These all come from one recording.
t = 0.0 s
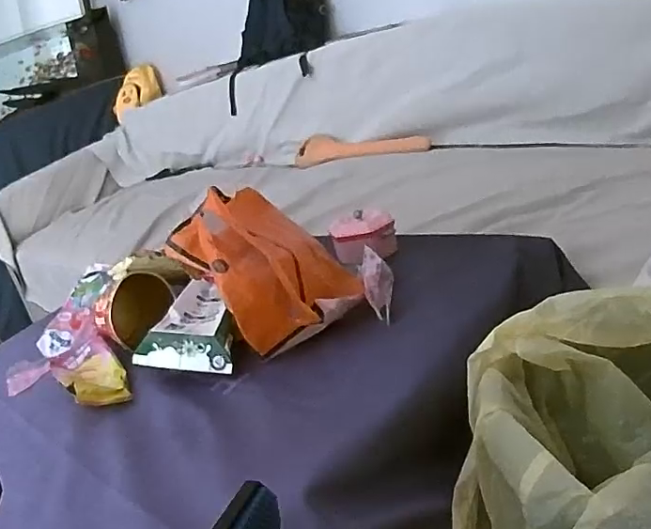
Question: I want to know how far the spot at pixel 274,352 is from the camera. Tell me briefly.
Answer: Roughly 41.5 centimeters.

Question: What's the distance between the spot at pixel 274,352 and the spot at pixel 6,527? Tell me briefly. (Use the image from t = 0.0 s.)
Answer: Roughly 23.0 centimeters in a straight line.

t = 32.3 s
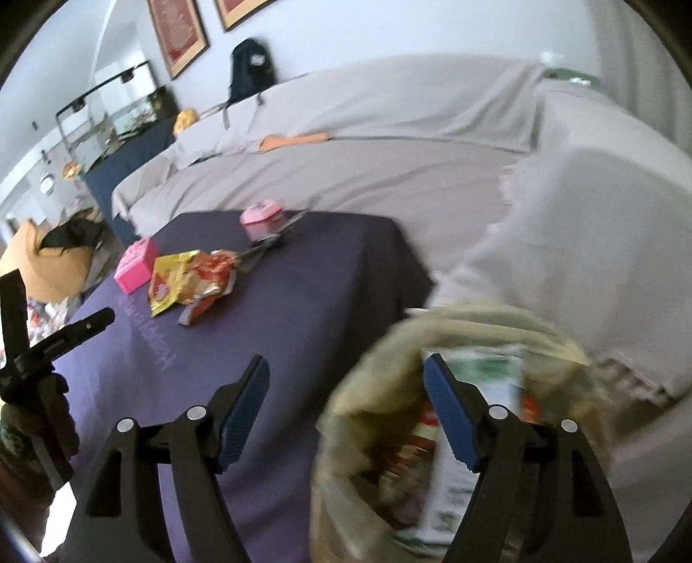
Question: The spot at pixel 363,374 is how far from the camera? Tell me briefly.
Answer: Roughly 17.9 centimeters from the viewpoint.

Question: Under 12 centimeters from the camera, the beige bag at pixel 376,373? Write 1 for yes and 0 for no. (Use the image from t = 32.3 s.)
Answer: 0

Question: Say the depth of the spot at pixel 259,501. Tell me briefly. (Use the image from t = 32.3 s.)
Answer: About 14.6 centimeters.

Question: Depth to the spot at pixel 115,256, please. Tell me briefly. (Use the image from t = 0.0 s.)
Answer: About 126.1 centimeters from the camera.

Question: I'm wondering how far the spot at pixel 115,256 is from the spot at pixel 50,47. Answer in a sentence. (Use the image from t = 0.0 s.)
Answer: The distance is about 177.2 centimeters.

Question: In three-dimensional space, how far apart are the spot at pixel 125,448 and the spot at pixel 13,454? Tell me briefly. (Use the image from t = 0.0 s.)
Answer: About 12.6 centimeters apart.

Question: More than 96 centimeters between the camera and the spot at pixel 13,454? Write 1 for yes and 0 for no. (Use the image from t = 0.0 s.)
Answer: 0

